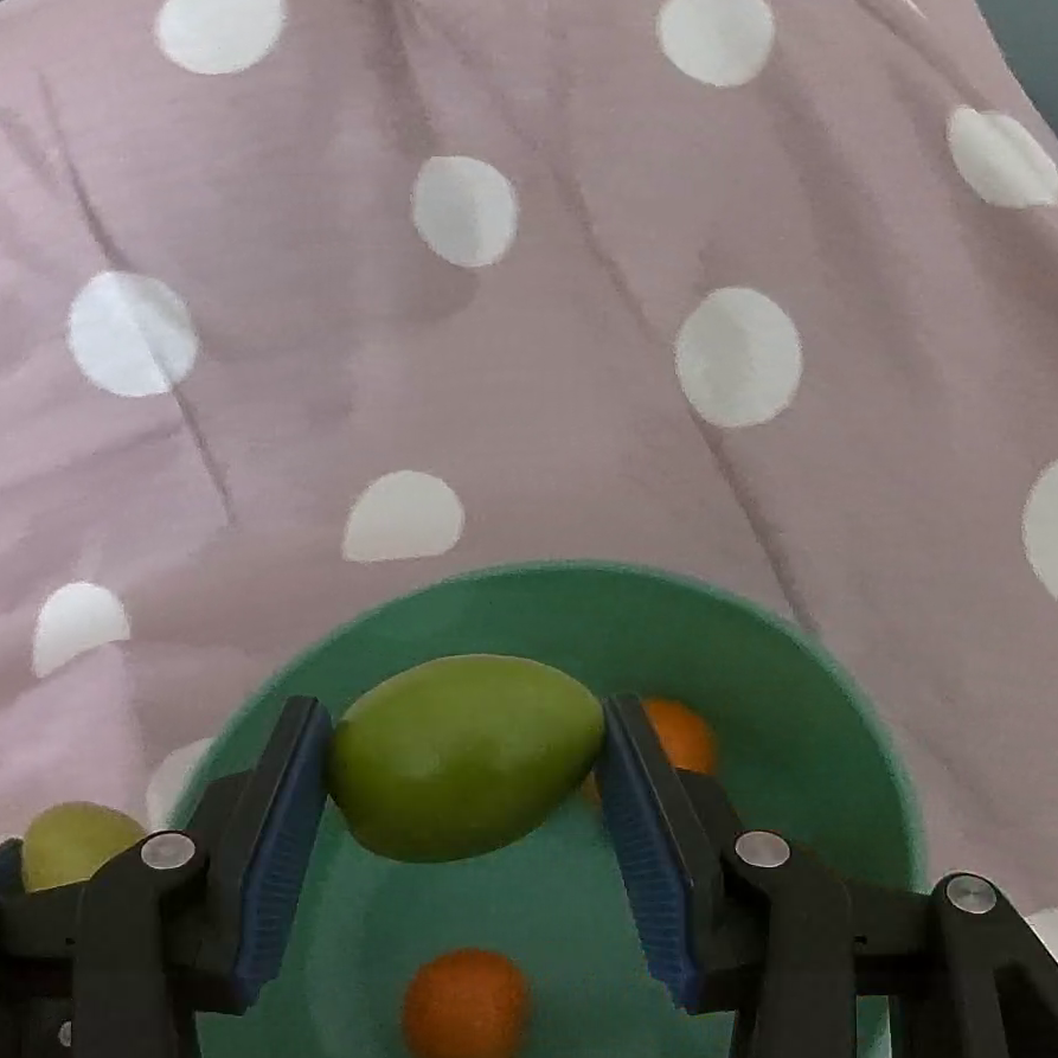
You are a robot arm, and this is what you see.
Suppose the planner mirrors the frame horizontally. Which side, left or right, holds the green bowl near (334, 1056)?
=> Right.
After a left-right mirror of this image, would the part of the green bowl near (334, 1056) sit in the left or right half?
=> Right.
